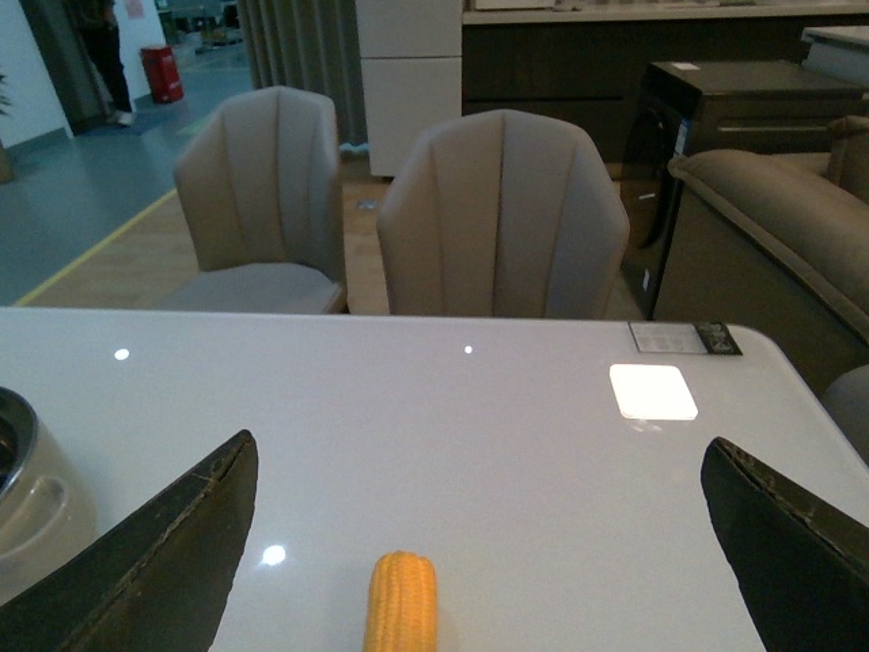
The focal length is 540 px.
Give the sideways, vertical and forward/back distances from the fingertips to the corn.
3.0 centimetres to the left, 26.0 centimetres down and 14.9 centimetres forward
